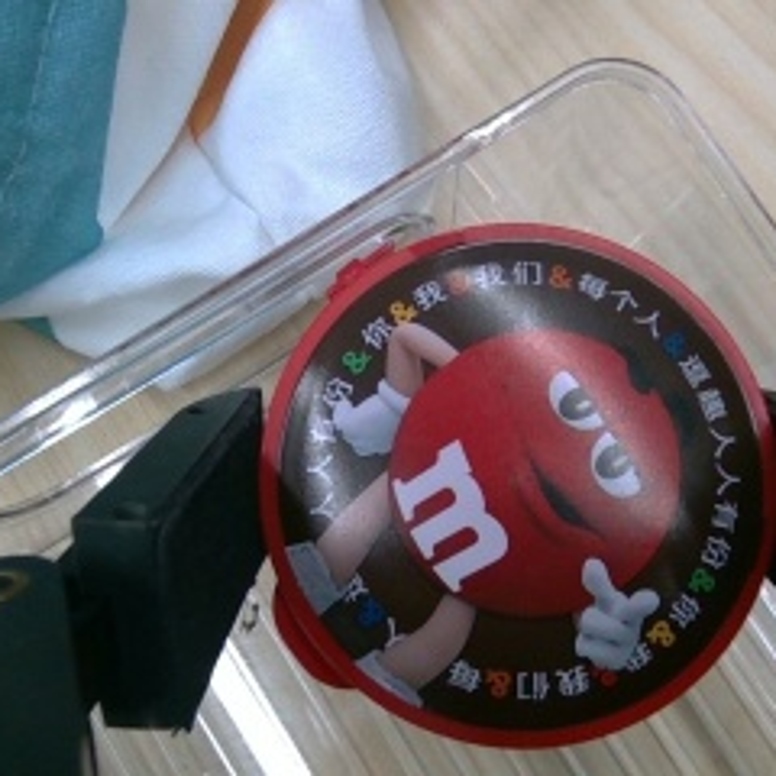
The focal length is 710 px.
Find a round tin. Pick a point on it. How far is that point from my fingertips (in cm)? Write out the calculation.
Where the fingertips would meet: at (494, 428), depth ≈ 11.2 cm
Round tin: at (522, 473), depth ≈ 7.5 cm
Forward = object depth - fingertip depth = 7.5 - 11.2 = -3.7 cm
Right of the fingertips ≈ 0.0 cm
Down from the fingertips ≈ 0.3 cm
Distance = sqrt(forward^2 + right^2 + down^2) = sqrt((-3.7)^2 + 0.0^2 + 0.3^2) = 3.7 cm
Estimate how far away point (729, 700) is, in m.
0.16
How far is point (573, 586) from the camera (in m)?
0.07
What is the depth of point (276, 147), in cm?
14.5
